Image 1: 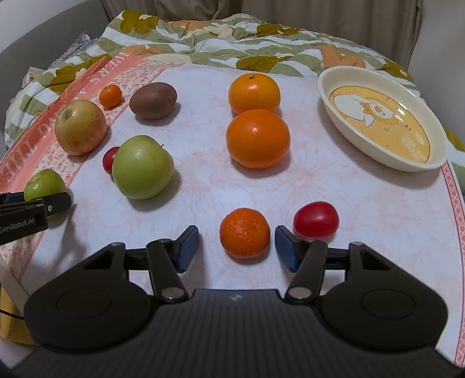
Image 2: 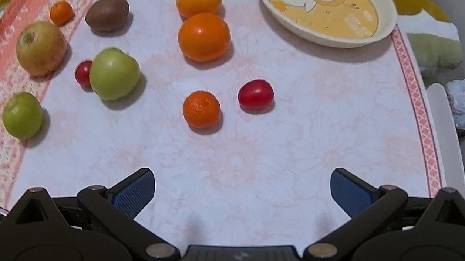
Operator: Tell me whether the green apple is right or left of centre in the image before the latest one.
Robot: left
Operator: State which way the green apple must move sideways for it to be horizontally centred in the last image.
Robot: right
